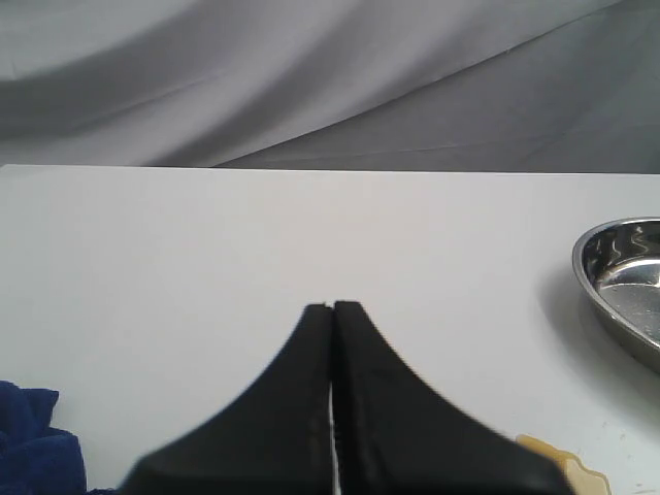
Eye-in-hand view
The camera is separated from the crumpled blue cloth at (32, 437) by 29.9 cm.
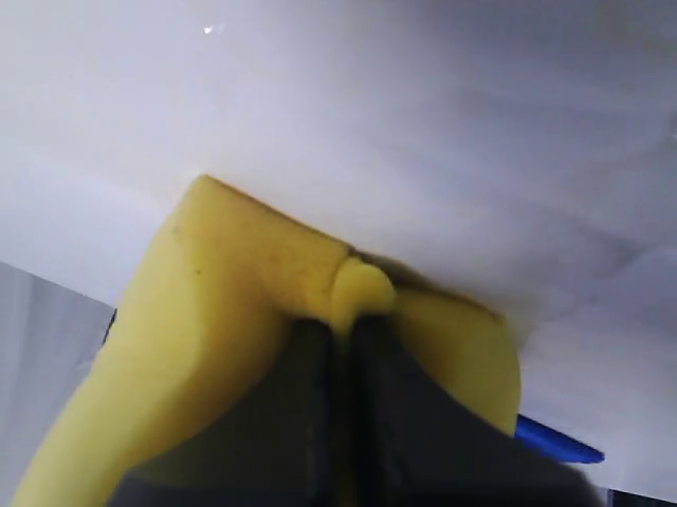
The camera is separated from the point at (505, 492) by 5.0 cm.
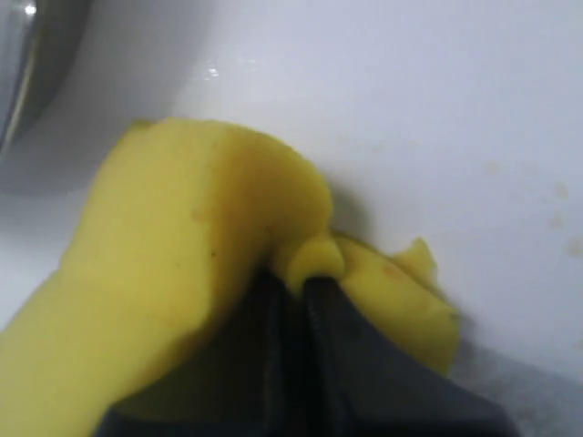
The camera is separated from the point at (119, 116) by 13.3 cm.
